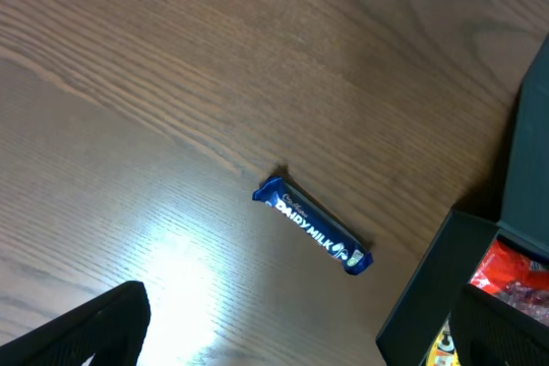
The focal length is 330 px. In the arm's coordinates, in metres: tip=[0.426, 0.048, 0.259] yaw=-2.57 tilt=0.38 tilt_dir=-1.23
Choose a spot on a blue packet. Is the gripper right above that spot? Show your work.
Blue packet: pixel (278, 192)
Going straight down, the gripper lands at: (274, 196)
Offset right in the picture: about 0.004 m
Offset up in the picture: about 0.004 m
Picture right, in the arm's axes = (cos(yaw), sin(yaw)) = (cos(-2.57), sin(-2.57)) = (-0.841, -0.541)
Picture up, in the arm's axes = (-sin(yaw), cos(yaw)) = (0.541, -0.841)
Move = offset right * picture right + offset up * picture up = 0.004 * (-0.841, -0.541) + 0.004 * (0.541, -0.841) = (-0.001, -0.006) m
Goal = tip + move = (0.426, 0.048) + (-0.001, -0.006) = (0.425, 0.042) m
Length of the move = sqrt((-0.001)^2 + (-0.006)^2) = 0.006 m
Lined up (within 0.02 m)? 0.006 < 0.02, so yes
